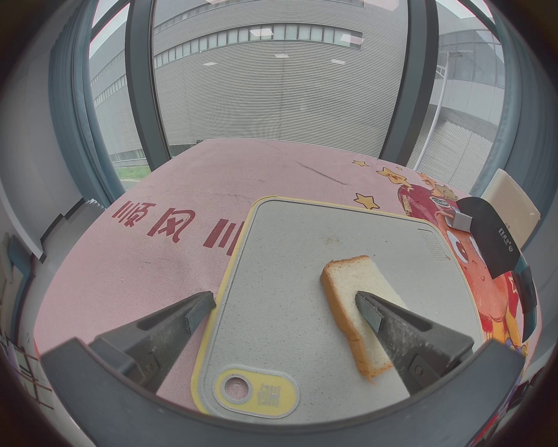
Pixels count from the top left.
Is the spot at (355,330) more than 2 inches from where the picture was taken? Yep.
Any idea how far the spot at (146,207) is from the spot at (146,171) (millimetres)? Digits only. 1327
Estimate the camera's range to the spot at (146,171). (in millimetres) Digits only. 1004
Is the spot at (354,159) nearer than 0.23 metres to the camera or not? Nope.
